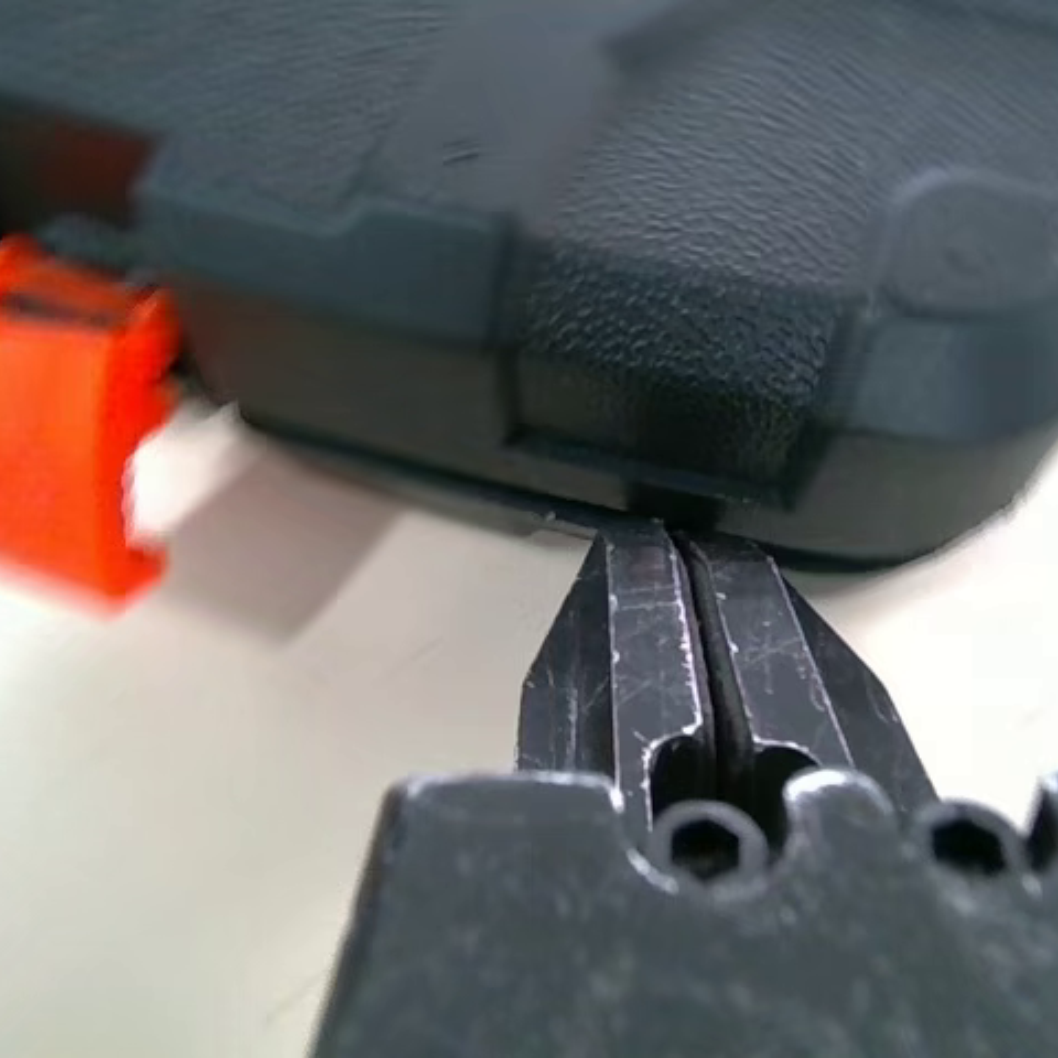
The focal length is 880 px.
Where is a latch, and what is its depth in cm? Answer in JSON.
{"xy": [34, 422], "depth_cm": 9.3}
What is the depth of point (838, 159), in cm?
8.7
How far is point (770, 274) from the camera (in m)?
0.08
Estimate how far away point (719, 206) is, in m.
0.09
